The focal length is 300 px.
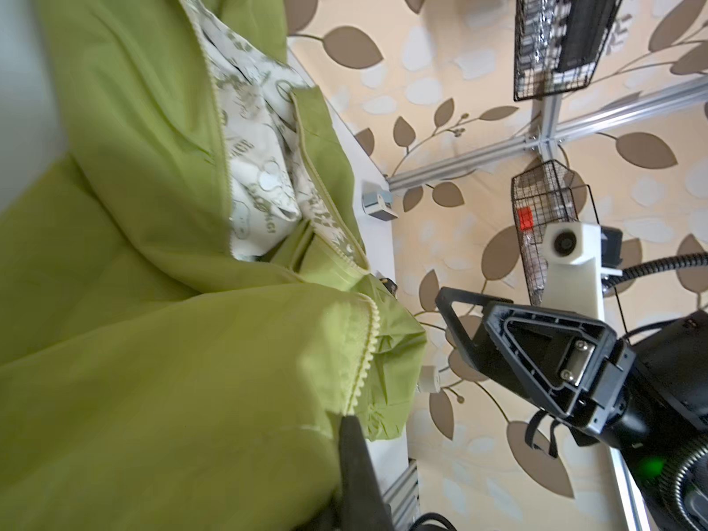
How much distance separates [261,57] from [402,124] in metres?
0.461

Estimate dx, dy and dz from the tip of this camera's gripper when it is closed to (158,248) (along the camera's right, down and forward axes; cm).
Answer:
(-15.4, -6.4, 13.8)

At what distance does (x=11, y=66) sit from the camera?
18.0 cm

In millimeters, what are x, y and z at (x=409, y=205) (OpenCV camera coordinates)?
(170, -175, 935)

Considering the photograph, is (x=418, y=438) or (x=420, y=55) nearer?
(x=420, y=55)

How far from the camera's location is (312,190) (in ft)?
1.091

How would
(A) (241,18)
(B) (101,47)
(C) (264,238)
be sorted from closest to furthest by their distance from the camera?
(B) (101,47)
(C) (264,238)
(A) (241,18)

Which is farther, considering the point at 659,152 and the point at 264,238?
the point at 659,152

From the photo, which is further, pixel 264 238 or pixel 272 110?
pixel 272 110

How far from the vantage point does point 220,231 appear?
9.97 inches

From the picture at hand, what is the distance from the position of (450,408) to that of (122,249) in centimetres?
77.1

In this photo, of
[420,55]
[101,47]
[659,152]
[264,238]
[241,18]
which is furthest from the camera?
[659,152]

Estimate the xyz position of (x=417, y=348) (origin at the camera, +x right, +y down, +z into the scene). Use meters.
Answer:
(0.102, 0.129, 0.496)

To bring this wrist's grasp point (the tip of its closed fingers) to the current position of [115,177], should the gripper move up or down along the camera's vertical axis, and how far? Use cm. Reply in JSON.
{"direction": "up", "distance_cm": 11.2}

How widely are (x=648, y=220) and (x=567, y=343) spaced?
66.9 centimetres

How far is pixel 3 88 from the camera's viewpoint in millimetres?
175

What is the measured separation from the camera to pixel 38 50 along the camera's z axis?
0.635ft

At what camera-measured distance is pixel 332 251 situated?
278mm

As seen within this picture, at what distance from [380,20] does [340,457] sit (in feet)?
1.987

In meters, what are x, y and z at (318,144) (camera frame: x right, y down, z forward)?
(-0.046, -0.145, 0.375)

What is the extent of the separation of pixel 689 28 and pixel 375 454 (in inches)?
35.89

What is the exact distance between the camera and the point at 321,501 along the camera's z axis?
7.3 centimetres

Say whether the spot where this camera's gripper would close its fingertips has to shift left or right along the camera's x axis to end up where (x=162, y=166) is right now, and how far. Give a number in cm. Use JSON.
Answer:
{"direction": "left", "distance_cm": 14.4}

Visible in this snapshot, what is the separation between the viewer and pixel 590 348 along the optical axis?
0.710 feet

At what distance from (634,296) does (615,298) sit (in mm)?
31

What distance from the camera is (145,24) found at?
21.4 centimetres

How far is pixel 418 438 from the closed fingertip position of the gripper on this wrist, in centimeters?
79.7
